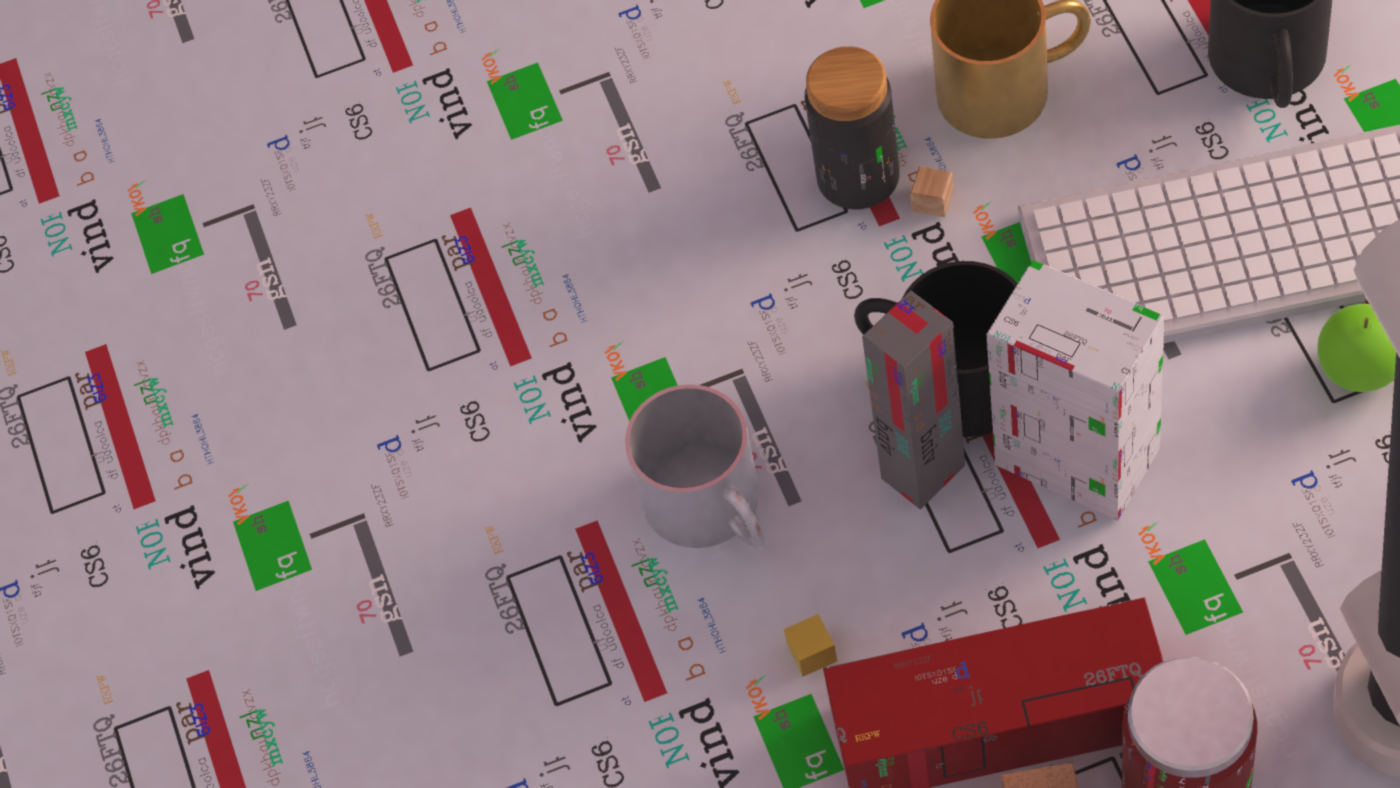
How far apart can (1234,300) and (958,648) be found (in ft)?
1.133

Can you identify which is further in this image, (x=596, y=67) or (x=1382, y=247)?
(x=596, y=67)

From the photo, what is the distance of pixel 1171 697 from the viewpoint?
71.84 inches

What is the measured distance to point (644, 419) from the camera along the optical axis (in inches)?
80.26

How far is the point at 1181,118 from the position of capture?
219.2cm

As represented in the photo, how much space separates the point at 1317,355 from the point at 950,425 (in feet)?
0.901

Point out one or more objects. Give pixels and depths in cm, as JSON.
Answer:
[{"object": "box", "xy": [991, 698], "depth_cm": 191.2}]

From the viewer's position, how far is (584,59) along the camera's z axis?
7.485ft

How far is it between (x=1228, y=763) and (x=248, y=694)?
2.193 feet

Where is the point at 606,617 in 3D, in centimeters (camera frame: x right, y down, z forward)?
(-6.3, 15.2, 204.4)

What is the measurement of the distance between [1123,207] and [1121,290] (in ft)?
0.227

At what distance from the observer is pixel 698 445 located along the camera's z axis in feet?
6.883

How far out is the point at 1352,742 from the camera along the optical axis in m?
1.919

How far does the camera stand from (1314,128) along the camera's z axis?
7.133ft

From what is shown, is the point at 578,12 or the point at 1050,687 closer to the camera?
the point at 1050,687

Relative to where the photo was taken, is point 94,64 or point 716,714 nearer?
point 716,714

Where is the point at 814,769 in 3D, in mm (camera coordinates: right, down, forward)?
(75, 246, 1971)

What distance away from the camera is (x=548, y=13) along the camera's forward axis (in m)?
2.307
